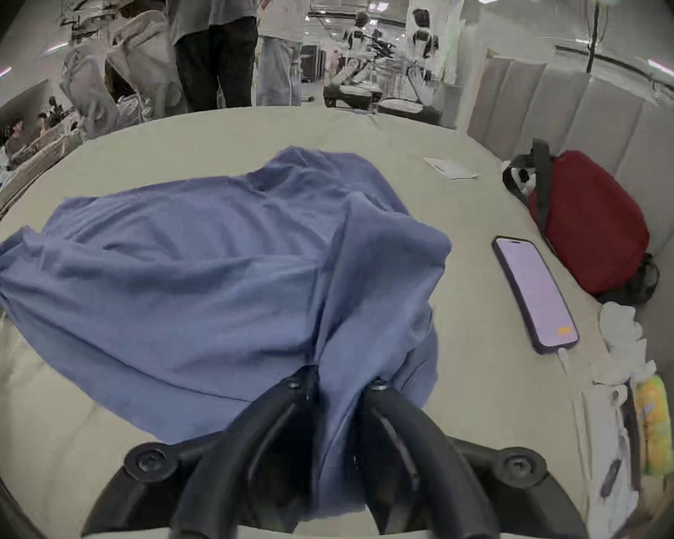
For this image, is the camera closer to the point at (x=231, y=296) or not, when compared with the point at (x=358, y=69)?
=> Yes.
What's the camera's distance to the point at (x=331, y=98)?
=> 278.9 cm.
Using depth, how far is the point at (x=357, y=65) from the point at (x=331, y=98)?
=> 66.5 cm.
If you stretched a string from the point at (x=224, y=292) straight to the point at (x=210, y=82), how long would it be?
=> 101.5 cm.
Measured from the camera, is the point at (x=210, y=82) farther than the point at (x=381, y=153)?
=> Yes.
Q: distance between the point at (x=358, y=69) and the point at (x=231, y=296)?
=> 386.3 cm.
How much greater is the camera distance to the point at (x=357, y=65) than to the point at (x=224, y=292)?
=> 234.3 cm.
